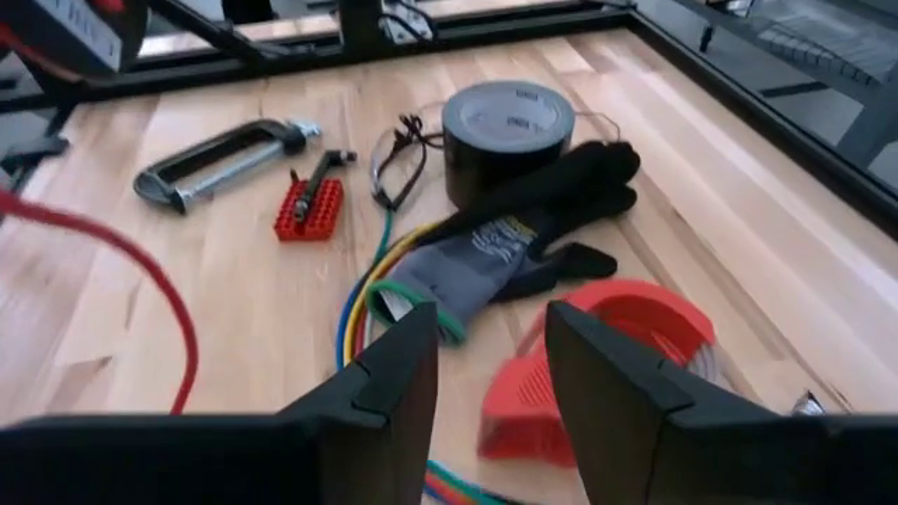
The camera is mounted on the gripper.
hey, could you tell me where the red tape dispenser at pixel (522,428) is compared to the gripper's fingertips? i'd like x, y, z in centimetres, with the camera's axes being x right, y down, z forward. Answer: (2.7, 7.2, 11.8)
Write the position of the spool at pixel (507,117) relative to the camera as x, y, z, in centimetres, using the axes x right, y down, z forward. Answer: (5.3, -11.8, 40.8)
